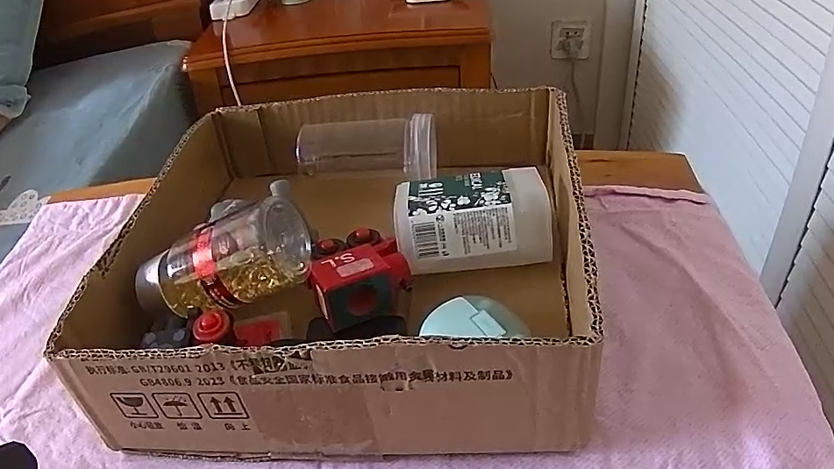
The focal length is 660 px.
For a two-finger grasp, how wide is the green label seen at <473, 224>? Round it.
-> 6 cm
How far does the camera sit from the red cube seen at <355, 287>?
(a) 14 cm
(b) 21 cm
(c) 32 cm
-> c
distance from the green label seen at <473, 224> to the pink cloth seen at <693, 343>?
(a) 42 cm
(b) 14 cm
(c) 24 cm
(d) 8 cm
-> b
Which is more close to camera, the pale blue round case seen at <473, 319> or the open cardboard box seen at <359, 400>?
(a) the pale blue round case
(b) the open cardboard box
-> b
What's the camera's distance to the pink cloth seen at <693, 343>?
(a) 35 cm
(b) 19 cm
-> a
